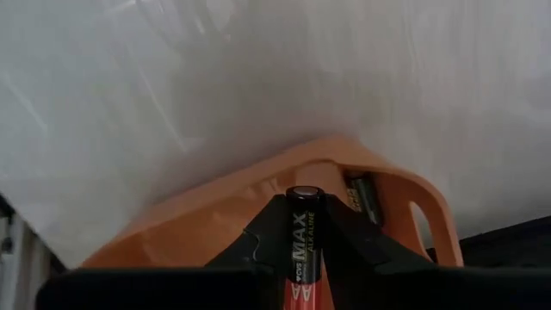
Question: Compute the depth of the spot at pixel (86, 179) in camera coordinates. Answer in centimetres. Round it. Format: JSON
Answer: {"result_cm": 15}

Question: Say the depth of the red MAX battery at (302, 232). Answer in centimetres. Round it. Format: JSON
Answer: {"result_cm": 9}

Question: Which of the two, the spot at pixel (160, 66) or the spot at pixel (34, 256), is further from the camera? Format: JSON
Answer: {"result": "spot at pixel (34, 256)"}

Question: Measure how far the spot at pixel (436, 119) and the red MAX battery at (302, 232) are from each other. Answer in centimetres. Round it. Format: JSON
Answer: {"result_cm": 9}

Question: As seen in the photo, which lies farther from the camera: the spot at pixel (38, 271) or the spot at pixel (527, 112)? Format: JSON
Answer: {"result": "spot at pixel (38, 271)"}

Question: What's the camera's distance to the spot at pixel (436, 119) in centimetres? Round it. Format: JSON
Answer: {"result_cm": 14}

